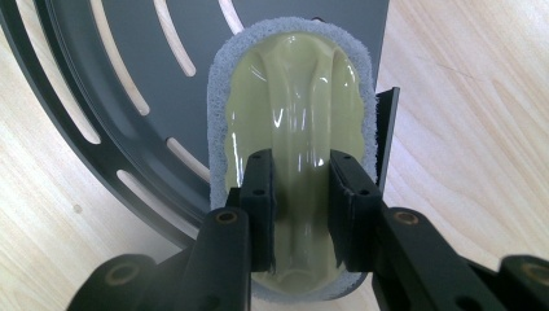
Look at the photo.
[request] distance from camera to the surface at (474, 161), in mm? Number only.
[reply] 186
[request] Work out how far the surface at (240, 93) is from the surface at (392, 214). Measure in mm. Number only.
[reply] 71
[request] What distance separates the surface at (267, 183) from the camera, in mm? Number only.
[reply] 81
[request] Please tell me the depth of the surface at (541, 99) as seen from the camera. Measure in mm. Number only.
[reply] 179
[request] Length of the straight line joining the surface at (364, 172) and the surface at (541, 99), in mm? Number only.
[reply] 176
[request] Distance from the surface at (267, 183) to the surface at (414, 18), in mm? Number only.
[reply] 161
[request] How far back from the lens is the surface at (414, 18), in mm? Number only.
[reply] 175
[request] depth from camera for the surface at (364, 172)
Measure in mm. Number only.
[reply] 87
